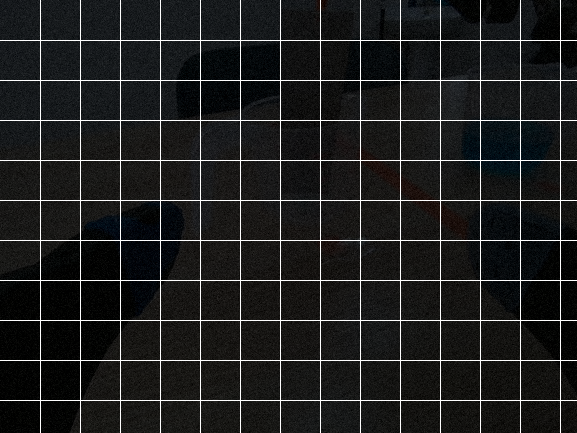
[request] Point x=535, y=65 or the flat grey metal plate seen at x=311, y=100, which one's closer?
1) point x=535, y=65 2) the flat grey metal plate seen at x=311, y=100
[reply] 2) the flat grey metal plate seen at x=311, y=100
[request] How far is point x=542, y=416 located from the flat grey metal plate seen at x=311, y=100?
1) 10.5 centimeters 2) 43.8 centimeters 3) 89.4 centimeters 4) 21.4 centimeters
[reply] 4) 21.4 centimeters
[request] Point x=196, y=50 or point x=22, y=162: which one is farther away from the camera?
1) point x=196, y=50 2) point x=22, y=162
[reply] 1) point x=196, y=50
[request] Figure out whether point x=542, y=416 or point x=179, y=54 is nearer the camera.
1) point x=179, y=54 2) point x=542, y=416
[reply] 2) point x=542, y=416
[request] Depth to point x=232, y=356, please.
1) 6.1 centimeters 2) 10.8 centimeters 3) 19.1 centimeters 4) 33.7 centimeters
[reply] 3) 19.1 centimeters
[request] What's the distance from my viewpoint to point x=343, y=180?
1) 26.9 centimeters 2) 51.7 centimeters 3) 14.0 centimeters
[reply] 1) 26.9 centimeters
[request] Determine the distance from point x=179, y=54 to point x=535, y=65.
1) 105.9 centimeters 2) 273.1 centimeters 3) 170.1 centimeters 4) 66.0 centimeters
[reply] 1) 105.9 centimeters
